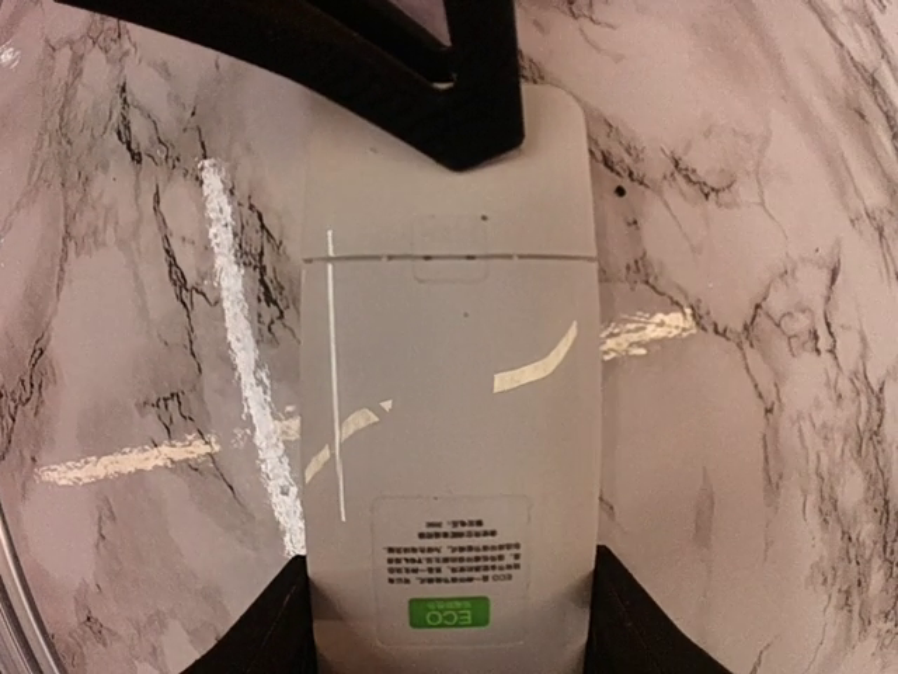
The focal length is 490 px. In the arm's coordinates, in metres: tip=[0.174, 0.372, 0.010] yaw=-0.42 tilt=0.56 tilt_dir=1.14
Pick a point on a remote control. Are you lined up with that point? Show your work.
Remote control: pixel (449, 407)
Where the gripper would land: (449, 575)
Error right in the picture ≈ 0.000 m
Error up in the picture ≈ 0.037 m
Picture right, in the arm's axes = (cos(yaw), sin(yaw)) = (cos(-0.42), sin(-0.42)) = (0.913, -0.408)
Picture up, in the arm's axes = (-sin(yaw), cos(yaw)) = (0.408, 0.913)
Move = error right × picture right + error up × picture up = 0.000 × (0.913, -0.408) + 0.037 × (0.408, 0.913) = (0.015, 0.034) m
Target = tip + move = (0.174, 0.372) + (0.015, 0.034) = (0.189, 0.406) m
Length of the move = √(0.015² + 0.034²) = 0.037 m
Lined up (within 0.02 m)? 0.037 ≥ 0.02, so no
